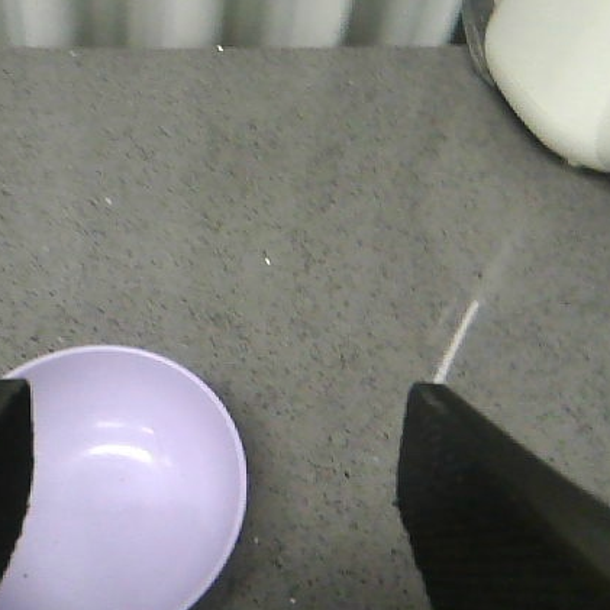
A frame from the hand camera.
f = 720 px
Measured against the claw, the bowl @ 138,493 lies left.
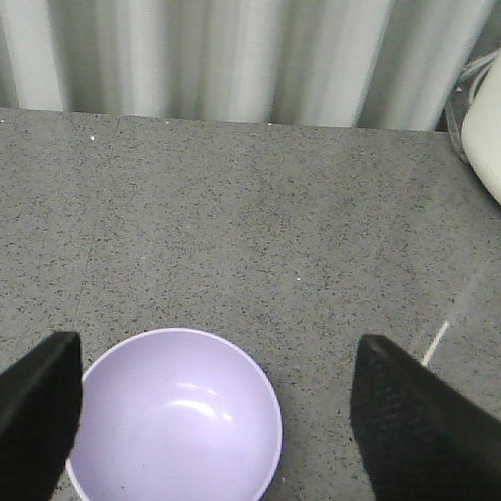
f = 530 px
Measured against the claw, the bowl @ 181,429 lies left.
